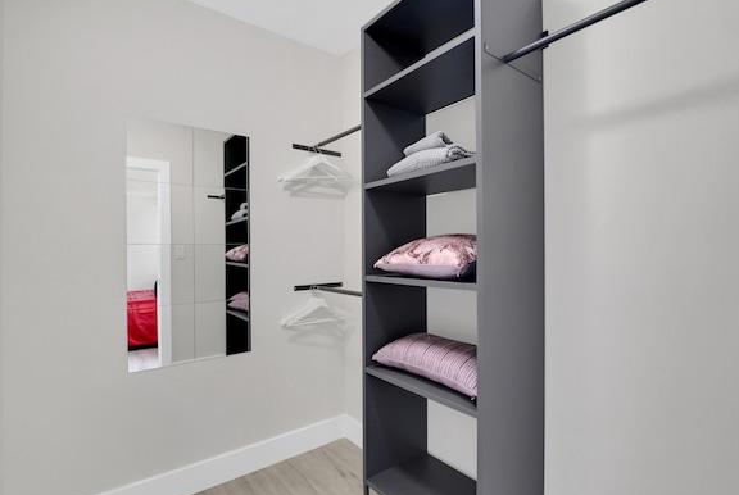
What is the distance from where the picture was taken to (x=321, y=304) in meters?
2.34

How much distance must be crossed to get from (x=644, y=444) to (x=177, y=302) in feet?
6.51

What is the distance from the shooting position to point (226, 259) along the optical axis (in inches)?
80.7

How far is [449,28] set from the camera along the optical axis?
60.8 inches

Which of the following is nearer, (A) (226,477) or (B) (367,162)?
(B) (367,162)

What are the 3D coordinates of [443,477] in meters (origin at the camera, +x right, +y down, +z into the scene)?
(0.32, 1.01, 1.65)

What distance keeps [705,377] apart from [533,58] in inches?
43.2

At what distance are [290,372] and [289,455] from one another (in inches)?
19.1

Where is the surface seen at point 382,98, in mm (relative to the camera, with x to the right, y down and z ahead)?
(56, -646, 1592)

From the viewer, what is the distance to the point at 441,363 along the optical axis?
4.41 feet

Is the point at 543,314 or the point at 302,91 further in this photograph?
the point at 302,91

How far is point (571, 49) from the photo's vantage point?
1.29 metres

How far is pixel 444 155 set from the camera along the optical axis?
50.5 inches

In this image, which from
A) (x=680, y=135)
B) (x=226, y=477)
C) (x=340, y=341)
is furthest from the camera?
(x=340, y=341)

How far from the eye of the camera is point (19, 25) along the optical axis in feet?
4.88

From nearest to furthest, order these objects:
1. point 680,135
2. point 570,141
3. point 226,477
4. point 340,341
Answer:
point 680,135
point 570,141
point 226,477
point 340,341

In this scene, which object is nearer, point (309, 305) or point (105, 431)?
point (105, 431)

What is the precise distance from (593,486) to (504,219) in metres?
0.93

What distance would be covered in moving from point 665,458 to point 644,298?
0.46 metres

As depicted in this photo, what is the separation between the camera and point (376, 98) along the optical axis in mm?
1586

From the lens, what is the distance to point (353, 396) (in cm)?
245

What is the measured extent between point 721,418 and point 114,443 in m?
2.27

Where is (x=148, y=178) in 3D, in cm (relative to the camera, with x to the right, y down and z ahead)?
(-110, -34, 180)
